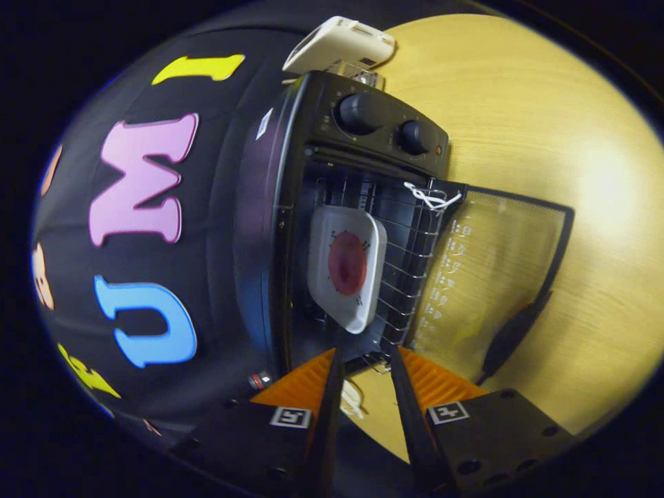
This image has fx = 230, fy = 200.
Say how far the oven at pixel (x=359, y=138) is from the surface at (x=488, y=266). Answer: 19.9 cm
So how far away from us is the oven at pixel (x=359, y=138) in this picture? Answer: 14.3 cm
In this photo, does the surface at (x=416, y=186) lie less than 50 cm from the point the shot was taken from? Answer: yep
